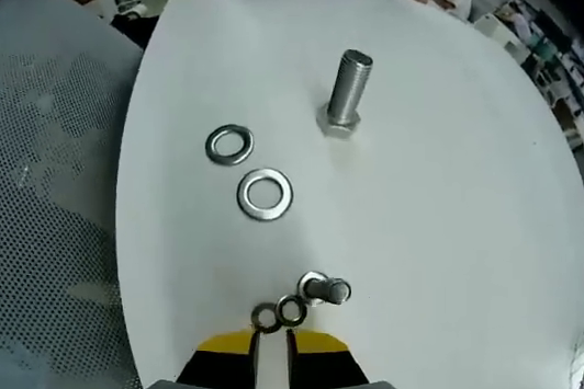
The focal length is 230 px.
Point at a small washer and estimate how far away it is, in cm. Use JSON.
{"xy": [261, 214], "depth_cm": 14.8}
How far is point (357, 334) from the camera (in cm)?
12.8
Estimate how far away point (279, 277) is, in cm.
13.9
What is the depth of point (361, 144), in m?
0.16
